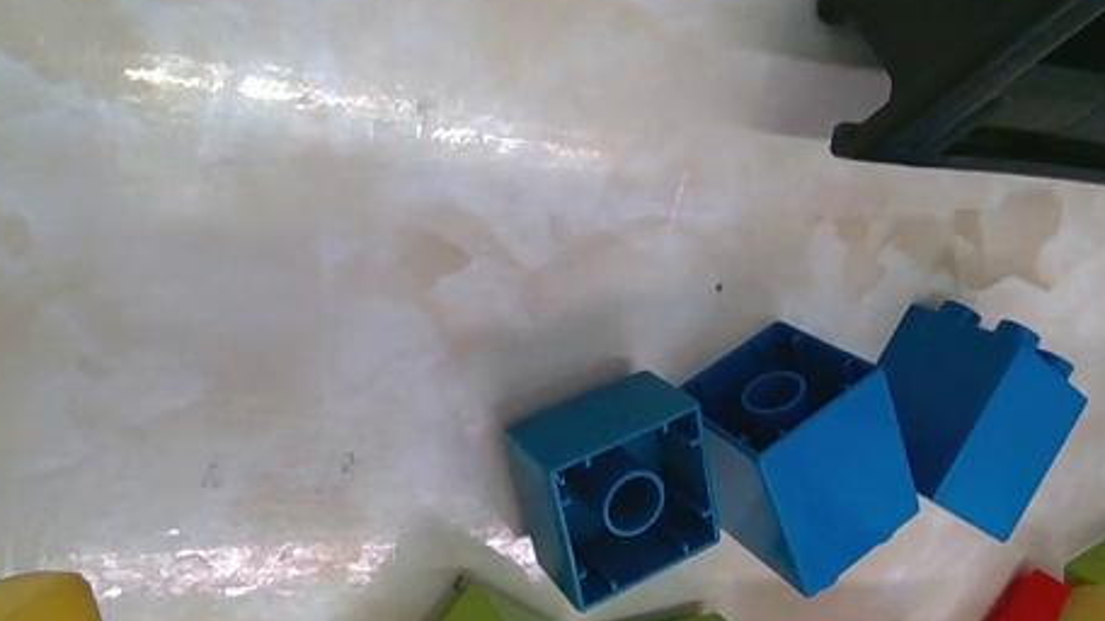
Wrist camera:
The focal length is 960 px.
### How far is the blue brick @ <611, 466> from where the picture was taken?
176 mm

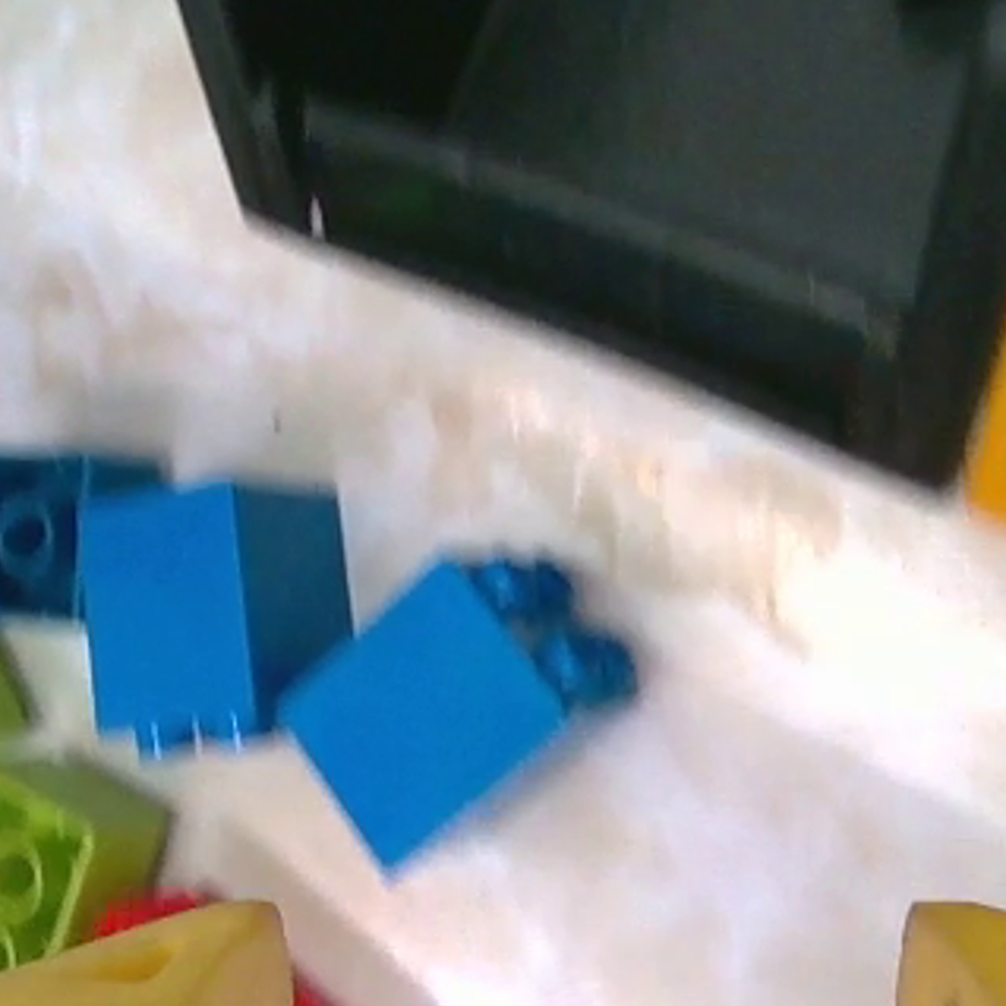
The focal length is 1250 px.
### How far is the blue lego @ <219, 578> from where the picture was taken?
197 mm

